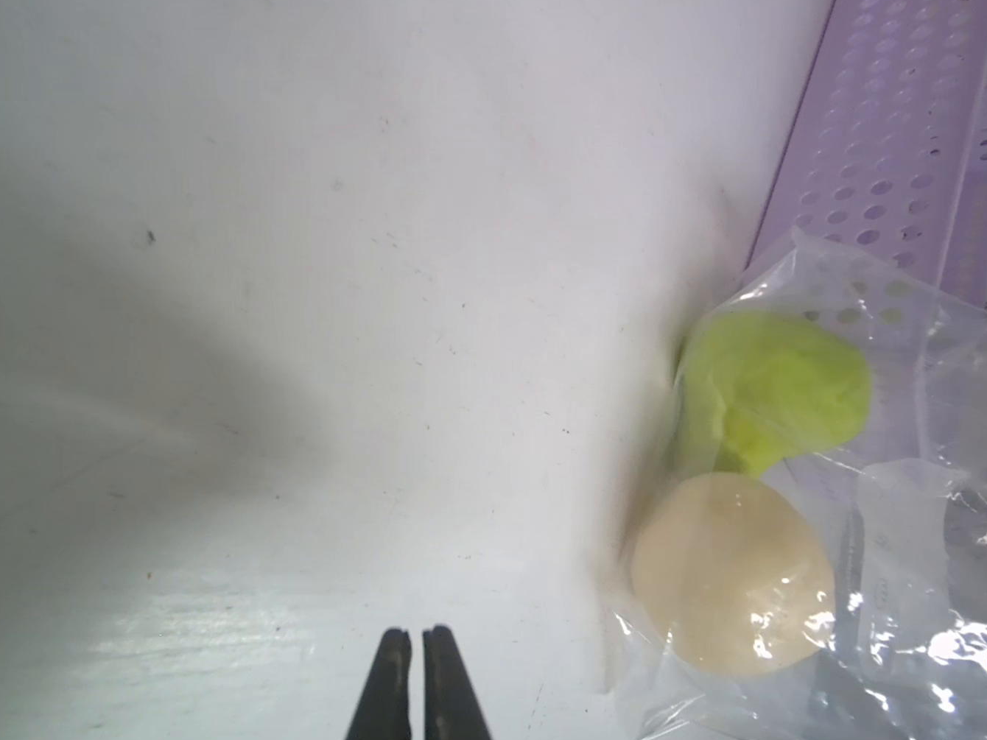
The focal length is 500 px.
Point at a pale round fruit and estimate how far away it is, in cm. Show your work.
Position in the image: (731, 569)
Edges: (654, 623), (812, 528)
Size in the image = √((812 - 654)² + (623 - 528)²) = 184 px
Actual size ≈ 6.7 cm
Distance = focal length × actual size / size in the image = 500 × 6.7 / 184 = 18.2 cm
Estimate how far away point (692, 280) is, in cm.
24.5
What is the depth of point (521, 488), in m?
0.176
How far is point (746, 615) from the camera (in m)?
0.178
